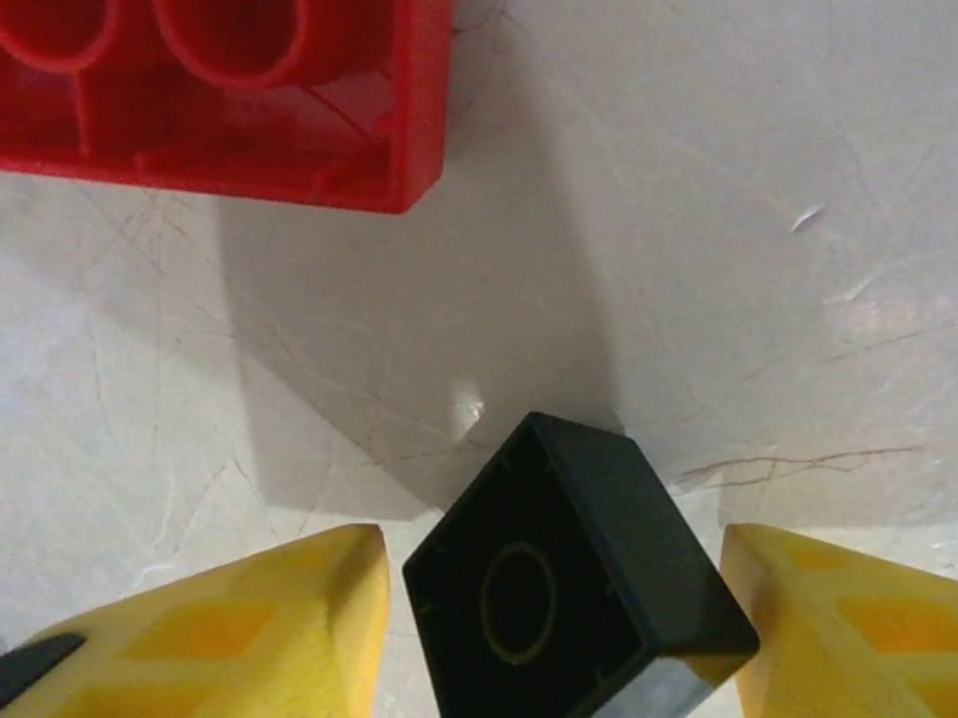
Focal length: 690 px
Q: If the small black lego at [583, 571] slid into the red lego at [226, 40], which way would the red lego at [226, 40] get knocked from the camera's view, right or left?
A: left
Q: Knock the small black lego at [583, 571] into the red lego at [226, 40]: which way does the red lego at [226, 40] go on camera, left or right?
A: left
